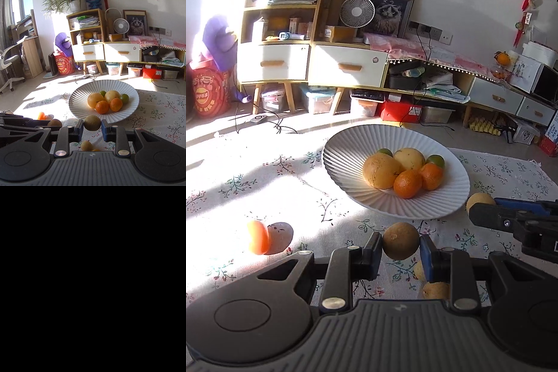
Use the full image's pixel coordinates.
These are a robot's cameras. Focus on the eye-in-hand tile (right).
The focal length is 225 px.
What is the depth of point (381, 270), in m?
0.214
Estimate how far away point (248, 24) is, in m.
0.643
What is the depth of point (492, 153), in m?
1.243
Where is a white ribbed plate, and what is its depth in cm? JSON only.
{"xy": [347, 153], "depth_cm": 30.9}
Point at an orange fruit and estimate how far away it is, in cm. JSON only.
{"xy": [258, 237], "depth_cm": 17.6}
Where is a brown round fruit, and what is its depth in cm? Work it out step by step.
Location: (401, 241)
Edge pixels: (401, 222), (401, 260)
Size in the image = 260 - 222 = 38 px
True size ≈ 2.4 cm
Depth = focal length * true size / size in the image = 225 * 2.4 / 38 = 14.2 cm
